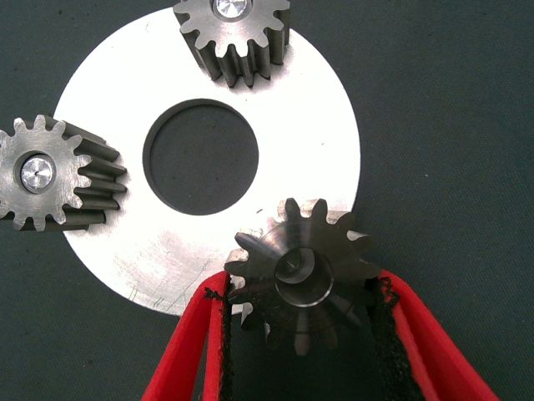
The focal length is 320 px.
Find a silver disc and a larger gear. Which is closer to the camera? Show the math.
Silver disc: at (154, 252), depth ≈ 14.1 cm
Larger gear: at (304, 273), depth ≈ 9.2 cm
Depths: 9.2 < 14.1
Answer: larger gear
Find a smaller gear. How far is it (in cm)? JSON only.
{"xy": [60, 170], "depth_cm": 11.6}
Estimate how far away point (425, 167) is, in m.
0.147
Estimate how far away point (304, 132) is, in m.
0.142
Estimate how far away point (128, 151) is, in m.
0.143
